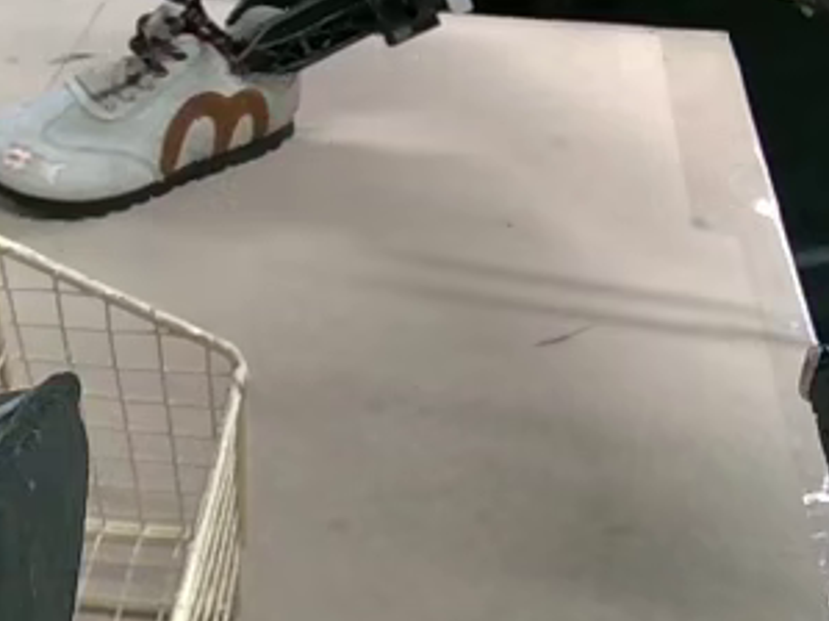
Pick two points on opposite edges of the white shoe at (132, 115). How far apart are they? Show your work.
Actual size: about 6.4 cm
Edges: (100, 65), (177, 184)
Size in pixels = sqrt((177 - 100)^2 + (184 - 65)^2) = 142 px
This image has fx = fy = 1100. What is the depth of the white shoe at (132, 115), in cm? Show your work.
Distance from the camera = focal length * actual size / size in pixels = 1100 * 6.4 / 142 = 49.6 cm
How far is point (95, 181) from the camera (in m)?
0.497
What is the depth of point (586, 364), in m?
0.434
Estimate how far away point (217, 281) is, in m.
0.472
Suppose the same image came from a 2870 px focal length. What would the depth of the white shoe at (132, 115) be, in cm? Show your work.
Distance from the camera = focal length * actual size / size in pixels = 2870 * 6.4 / 142 = 129.4 cm
